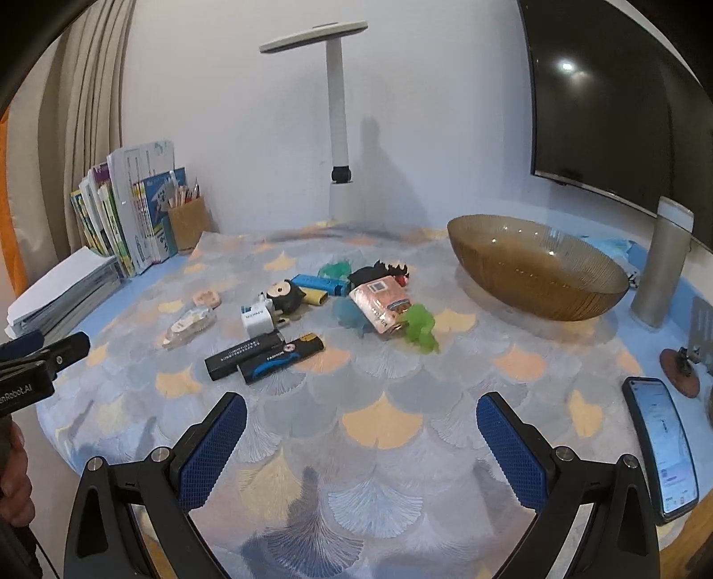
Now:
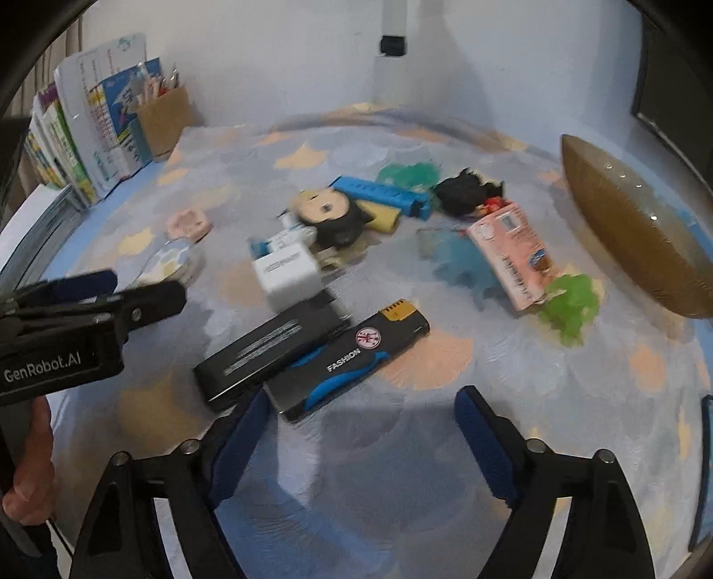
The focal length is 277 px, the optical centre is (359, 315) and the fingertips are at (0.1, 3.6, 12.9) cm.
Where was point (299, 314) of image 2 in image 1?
[260, 338]
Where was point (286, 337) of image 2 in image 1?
[251, 347]
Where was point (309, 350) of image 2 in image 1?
[261, 352]
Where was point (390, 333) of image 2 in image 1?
[301, 346]
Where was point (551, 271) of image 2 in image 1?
[408, 311]
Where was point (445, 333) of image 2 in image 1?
[335, 349]
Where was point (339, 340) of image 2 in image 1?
[276, 348]
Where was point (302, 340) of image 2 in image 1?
[259, 348]
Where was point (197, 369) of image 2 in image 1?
[206, 360]
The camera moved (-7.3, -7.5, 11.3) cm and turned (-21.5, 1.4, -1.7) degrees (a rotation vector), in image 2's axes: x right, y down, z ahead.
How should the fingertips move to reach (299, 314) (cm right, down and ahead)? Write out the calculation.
Same point in image 1: (260, 338)
Lens distortion: small
With the camera's turn undone = (260, 338) rotated by (21.5, -1.4, 1.7) degrees = (249, 228)
Disparity in y = 228 - 314 = -86 px
Pixels from centre = 228 - 315 = -87 px
Depth = (focal length * move down - pixels from centre * move ahead) / disparity = (277 * (-7.5) - (-87) * 11.3) / (-86) = (-2077.5 - (-983.1)) / (-86) = -1094.4 / (-86) = 12.7 cm
Right of the camera = (x - centre x) * depth / focal length = (299 - 359) * 12.7 / 277 = -2.8 cm
Down from the camera = (y - centre y) * depth / focal length = (314 - 315) * 12.7 / 277 = 0.0 cm
Offset = (right, down, depth) - fingertips = (-2.8, 0.0, 12.7) - (0.1, 3.6, 12.9) = (-2.9, -3.6, -0.2) cm
Between the fingers? no
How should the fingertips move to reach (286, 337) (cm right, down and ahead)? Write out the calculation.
Same point in image 1: (251, 347)
Lens distortion: small
With the camera's turn undone = (251, 347) rotated by (21.5, -1.4, 1.7) degrees = (240, 238)
Disparity in y = 238 - 337 = -99 px
Pixels from centre = 238 - 315 = -77 px
Depth = (focal length * move down - pixels from centre * move ahead) / disparity = (277 * (-7.5) - (-77) * 11.3) / (-99) = (-2077.5 - (-870.1)) / (-99) = -1207.4 / (-99) = 12.2 cm
Right of the camera = (x - centre x) * depth / focal length = (286 - 359) * 12.2 / 277 = -3.2 cm
Down from the camera = (y - centre y) * depth / focal length = (337 - 315) * 12.2 / 277 = 1.0 cm
Offset = (right, down, depth) - fingertips = (-3.2, 1.0, 12.2) - (0.1, 3.6, 12.9) = (-3.3, -2.6, -0.7) cm
Between the fingers? no
